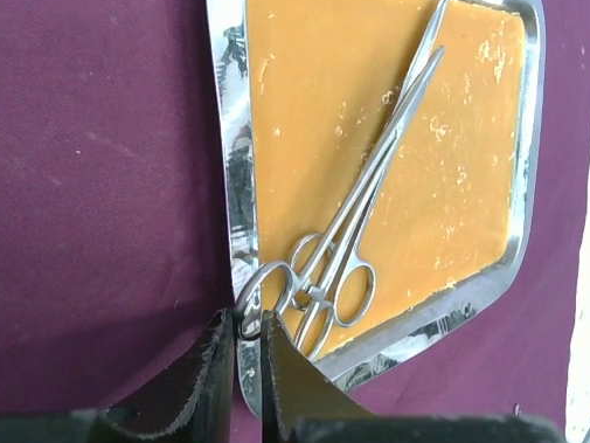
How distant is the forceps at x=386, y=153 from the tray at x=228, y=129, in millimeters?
90 millimeters.
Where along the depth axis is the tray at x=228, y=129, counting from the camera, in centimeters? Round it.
14 centimeters.
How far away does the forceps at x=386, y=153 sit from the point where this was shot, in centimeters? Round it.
20 centimeters.
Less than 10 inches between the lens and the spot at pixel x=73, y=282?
Yes.
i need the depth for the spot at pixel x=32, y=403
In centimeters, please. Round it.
12 centimeters.
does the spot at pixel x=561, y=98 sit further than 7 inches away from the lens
Yes.
